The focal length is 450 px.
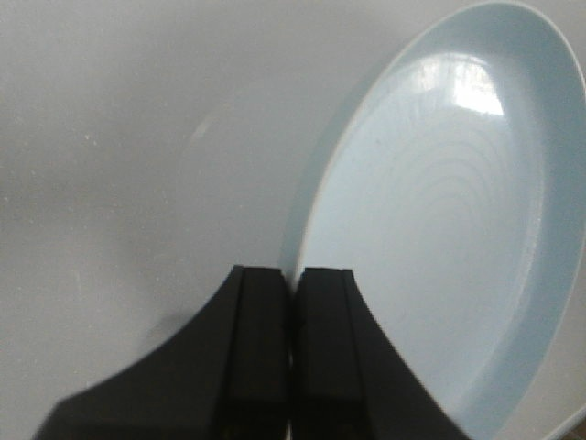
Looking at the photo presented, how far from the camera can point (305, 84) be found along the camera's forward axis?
0.677ft

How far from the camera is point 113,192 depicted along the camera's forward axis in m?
0.177

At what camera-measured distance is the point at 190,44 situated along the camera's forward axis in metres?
0.184

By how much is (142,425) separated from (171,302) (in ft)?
0.438

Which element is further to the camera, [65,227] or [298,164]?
[298,164]

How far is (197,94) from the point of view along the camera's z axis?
187 millimetres

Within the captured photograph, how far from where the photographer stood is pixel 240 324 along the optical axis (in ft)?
0.294

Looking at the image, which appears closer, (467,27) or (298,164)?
(467,27)

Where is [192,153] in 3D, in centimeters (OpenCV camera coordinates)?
(-4.2, -1.9, 18.8)

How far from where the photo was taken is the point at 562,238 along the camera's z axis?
231 millimetres

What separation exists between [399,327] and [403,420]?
0.128m

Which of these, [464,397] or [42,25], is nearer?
[42,25]

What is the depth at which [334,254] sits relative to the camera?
0.163 metres

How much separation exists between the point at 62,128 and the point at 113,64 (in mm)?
31

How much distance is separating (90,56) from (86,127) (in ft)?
0.087

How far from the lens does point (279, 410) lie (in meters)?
0.072

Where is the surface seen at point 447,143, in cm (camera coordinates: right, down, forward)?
(6.2, -2.3, 18.3)

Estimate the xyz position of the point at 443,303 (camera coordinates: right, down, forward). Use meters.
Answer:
(0.068, 0.047, 0.204)

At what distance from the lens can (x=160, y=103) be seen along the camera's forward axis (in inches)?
7.13

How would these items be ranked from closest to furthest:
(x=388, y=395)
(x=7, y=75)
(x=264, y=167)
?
(x=388, y=395) < (x=7, y=75) < (x=264, y=167)

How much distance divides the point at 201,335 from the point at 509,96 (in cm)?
17.4

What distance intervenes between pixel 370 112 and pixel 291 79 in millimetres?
57

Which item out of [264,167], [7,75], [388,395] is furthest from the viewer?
[264,167]
